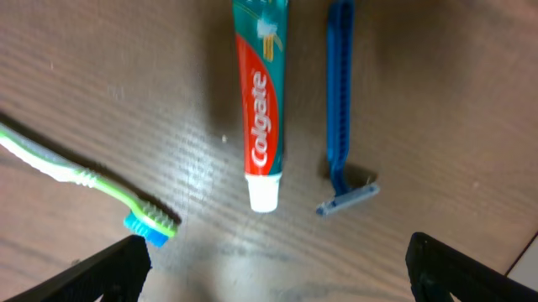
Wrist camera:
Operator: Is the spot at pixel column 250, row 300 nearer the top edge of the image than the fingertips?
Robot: no
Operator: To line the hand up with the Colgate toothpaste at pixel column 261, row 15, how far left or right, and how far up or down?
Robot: left: 0.5 centimetres, up: 7.4 centimetres
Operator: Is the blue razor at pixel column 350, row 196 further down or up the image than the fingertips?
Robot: up
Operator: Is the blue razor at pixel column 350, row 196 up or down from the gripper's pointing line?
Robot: down
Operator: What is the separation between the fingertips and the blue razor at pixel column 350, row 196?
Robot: 8.0 centimetres
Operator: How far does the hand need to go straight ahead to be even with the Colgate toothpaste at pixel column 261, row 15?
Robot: 7.1 centimetres
